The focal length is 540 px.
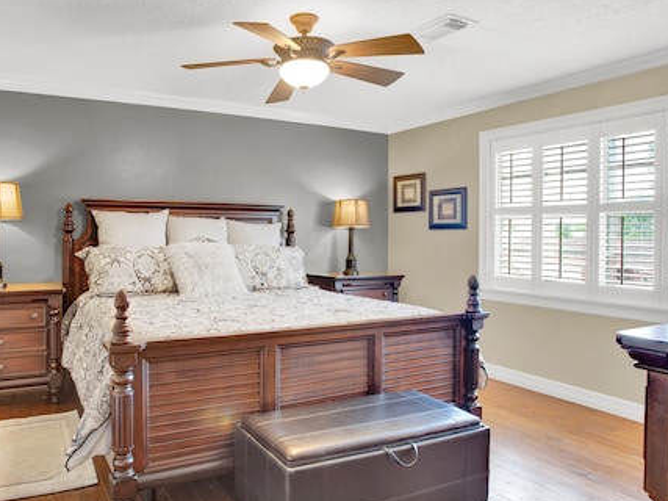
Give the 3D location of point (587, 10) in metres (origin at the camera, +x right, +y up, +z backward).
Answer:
(1.31, 1.26, -3.01)

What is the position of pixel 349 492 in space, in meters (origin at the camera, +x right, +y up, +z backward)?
(0.05, -0.92, -2.08)

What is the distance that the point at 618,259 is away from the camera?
4023 millimetres

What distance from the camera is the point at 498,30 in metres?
3.25

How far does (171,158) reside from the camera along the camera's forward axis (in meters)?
4.58

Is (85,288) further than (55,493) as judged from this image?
Yes

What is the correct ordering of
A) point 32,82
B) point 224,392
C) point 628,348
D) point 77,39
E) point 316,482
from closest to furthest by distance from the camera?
point 628,348
point 316,482
point 224,392
point 77,39
point 32,82

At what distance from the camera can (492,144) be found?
4.84 metres

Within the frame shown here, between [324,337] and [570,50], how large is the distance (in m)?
2.48

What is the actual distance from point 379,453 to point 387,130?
14.0 ft

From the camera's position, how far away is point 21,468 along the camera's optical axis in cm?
262

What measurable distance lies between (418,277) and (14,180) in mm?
3767

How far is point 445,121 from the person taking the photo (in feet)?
17.3

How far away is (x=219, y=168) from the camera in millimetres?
4835

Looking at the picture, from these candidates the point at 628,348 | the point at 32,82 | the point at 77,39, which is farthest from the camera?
the point at 32,82

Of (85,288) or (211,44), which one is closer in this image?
(211,44)

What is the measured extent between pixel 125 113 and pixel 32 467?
2848 mm

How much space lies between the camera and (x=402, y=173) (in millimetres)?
5759

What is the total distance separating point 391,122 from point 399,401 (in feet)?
12.2

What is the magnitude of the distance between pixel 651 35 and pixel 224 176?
325 centimetres

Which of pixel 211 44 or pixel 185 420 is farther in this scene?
pixel 211 44

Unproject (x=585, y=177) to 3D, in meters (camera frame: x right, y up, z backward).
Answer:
(1.82, 0.53, -4.20)

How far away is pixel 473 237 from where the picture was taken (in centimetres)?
500
